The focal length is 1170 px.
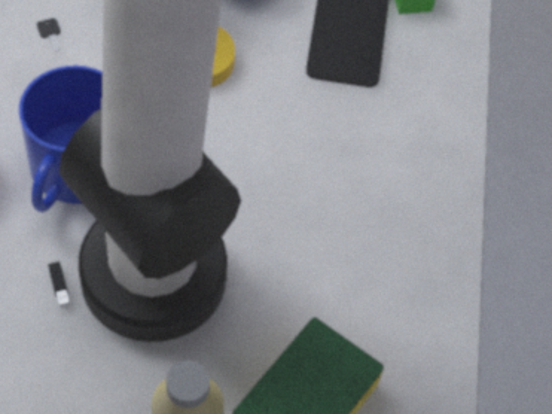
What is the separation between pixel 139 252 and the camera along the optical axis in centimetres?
83.5

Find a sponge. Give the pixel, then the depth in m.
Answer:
[307,399], 0.916 m

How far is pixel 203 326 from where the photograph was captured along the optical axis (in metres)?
0.983

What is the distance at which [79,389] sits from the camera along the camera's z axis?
0.946 m

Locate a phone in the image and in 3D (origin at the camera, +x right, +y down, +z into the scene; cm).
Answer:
[348, 26], at (7.2, -17.8, 115.9)

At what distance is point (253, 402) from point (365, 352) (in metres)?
0.100

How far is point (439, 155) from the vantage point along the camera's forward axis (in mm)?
1093

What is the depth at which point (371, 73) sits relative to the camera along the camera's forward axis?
3.704ft

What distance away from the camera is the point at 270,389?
36.16 inches

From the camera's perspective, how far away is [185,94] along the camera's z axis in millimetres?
749

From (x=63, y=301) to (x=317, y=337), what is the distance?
215mm

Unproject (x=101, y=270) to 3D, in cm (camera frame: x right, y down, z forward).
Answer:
(-14.4, 5.2, 96.5)

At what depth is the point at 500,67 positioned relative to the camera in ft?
7.675

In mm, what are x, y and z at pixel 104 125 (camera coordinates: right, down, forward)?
(-117, -56, 803)
